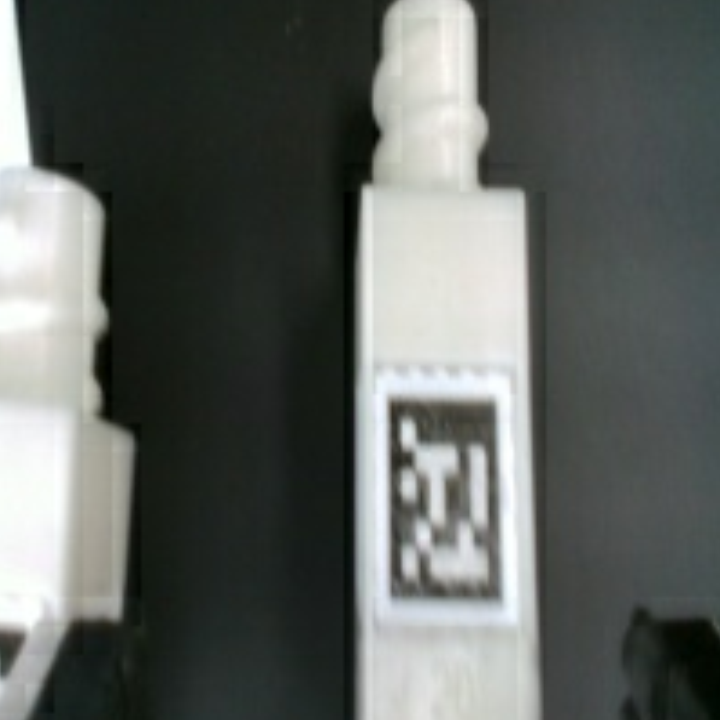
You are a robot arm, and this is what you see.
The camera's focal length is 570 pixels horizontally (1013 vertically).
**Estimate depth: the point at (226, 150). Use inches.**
5.3in

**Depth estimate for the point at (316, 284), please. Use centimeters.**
13.2cm

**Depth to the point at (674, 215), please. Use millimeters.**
139mm

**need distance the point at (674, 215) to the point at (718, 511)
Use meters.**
0.040m

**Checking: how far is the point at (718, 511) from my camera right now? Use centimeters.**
13.2cm

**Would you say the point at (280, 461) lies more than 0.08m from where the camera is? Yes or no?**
yes

